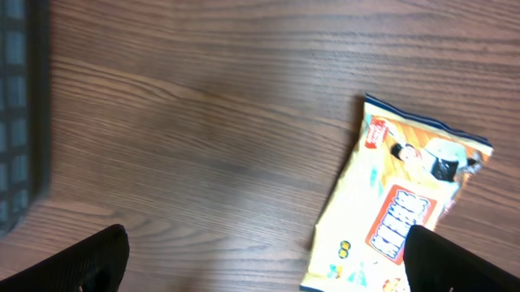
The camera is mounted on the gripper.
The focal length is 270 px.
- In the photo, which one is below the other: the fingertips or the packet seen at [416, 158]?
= the fingertips
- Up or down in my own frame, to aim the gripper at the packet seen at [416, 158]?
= down
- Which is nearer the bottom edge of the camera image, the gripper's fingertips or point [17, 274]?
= point [17, 274]
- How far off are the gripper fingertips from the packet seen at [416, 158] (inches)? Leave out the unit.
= 8.2
